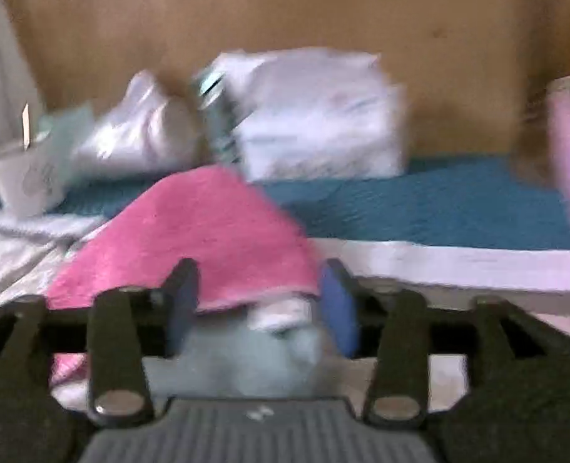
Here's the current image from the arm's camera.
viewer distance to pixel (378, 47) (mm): 441
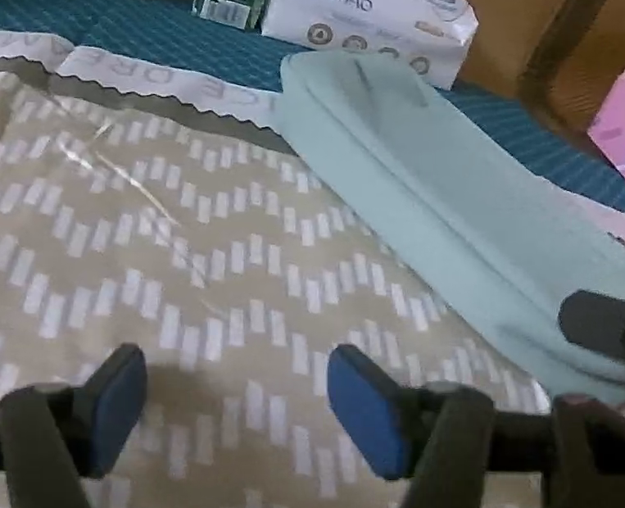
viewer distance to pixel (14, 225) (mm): 171
